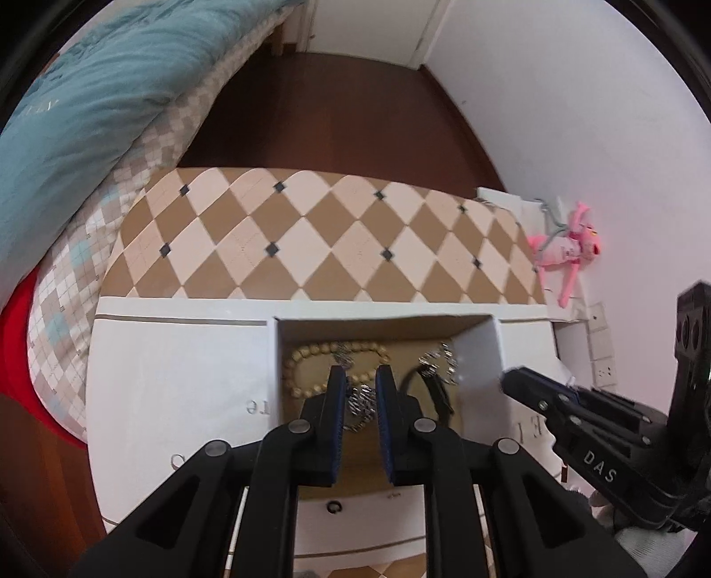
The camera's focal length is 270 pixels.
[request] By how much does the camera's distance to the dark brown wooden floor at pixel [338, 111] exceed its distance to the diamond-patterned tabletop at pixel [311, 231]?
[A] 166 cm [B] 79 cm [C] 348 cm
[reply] B
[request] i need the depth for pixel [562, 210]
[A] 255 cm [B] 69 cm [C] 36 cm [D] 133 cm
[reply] B
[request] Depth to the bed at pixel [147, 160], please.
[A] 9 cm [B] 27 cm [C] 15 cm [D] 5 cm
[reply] B
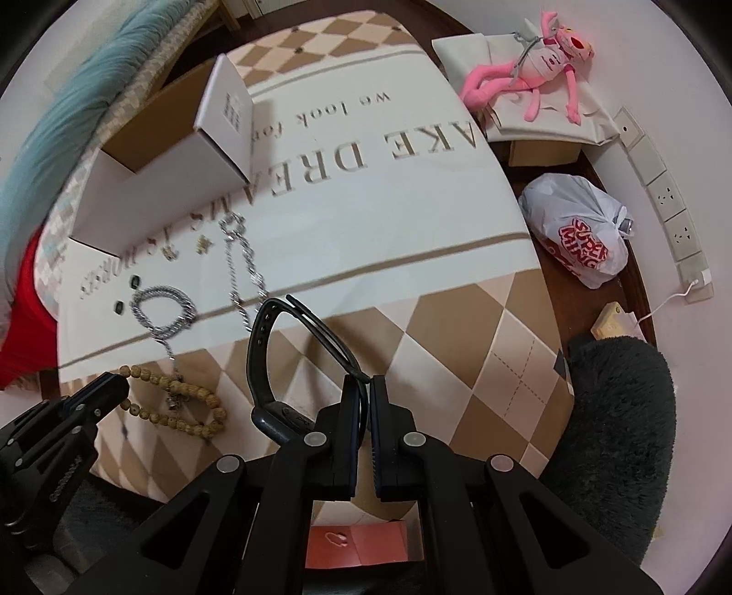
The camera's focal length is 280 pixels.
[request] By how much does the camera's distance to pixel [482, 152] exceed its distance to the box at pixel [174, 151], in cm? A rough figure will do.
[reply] 4 cm
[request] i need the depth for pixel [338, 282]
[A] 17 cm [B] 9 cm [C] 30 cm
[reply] A
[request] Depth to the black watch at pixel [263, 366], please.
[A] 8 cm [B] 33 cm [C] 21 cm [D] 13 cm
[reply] D
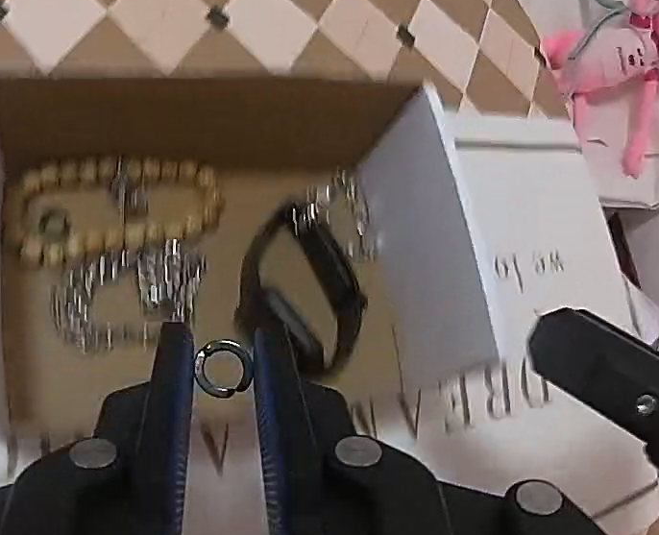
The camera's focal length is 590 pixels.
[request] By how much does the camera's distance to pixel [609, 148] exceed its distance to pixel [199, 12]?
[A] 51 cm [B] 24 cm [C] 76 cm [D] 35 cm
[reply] A
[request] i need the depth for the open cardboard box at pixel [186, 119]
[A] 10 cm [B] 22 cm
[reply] B
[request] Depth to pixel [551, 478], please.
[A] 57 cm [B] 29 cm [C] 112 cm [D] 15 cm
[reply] B
